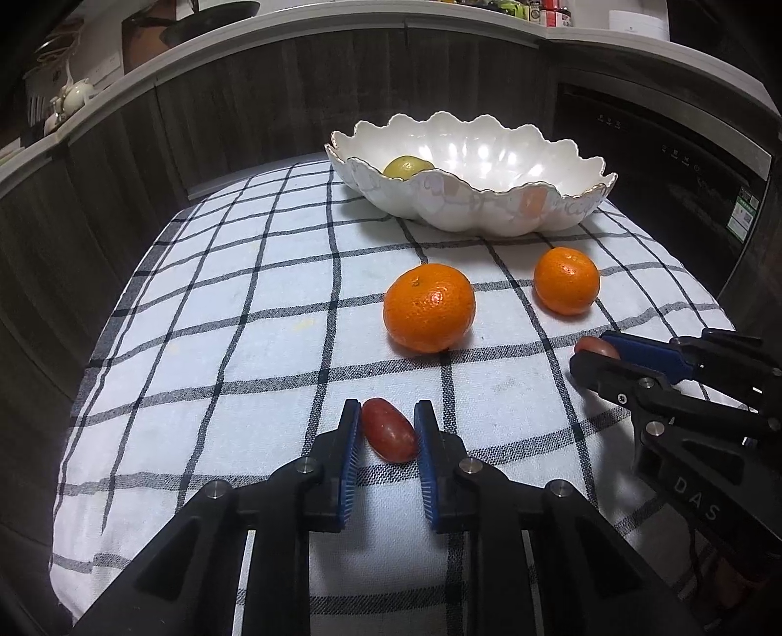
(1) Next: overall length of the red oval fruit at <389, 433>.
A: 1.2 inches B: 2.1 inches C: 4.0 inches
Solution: A: 1.2 inches
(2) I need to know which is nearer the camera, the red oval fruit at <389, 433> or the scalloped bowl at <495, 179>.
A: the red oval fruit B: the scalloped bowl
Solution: A: the red oval fruit
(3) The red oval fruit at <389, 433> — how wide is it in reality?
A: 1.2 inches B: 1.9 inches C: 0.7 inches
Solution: C: 0.7 inches
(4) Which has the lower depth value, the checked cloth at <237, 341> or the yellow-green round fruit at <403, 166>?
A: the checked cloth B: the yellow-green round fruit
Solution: A: the checked cloth
